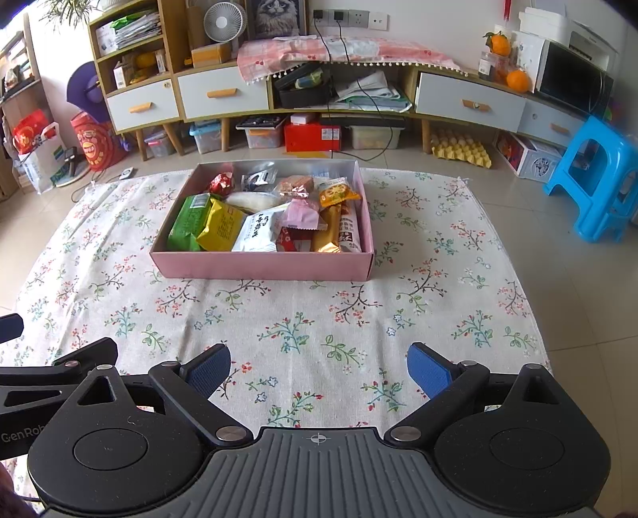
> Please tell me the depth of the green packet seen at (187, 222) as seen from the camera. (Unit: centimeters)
32 centimeters
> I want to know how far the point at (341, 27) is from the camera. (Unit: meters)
0.90 meters
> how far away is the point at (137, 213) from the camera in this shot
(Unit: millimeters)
415 millimeters
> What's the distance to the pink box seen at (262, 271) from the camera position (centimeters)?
32 centimeters
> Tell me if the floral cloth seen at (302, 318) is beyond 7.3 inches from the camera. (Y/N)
Y
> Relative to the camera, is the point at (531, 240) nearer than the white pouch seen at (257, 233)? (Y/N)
N
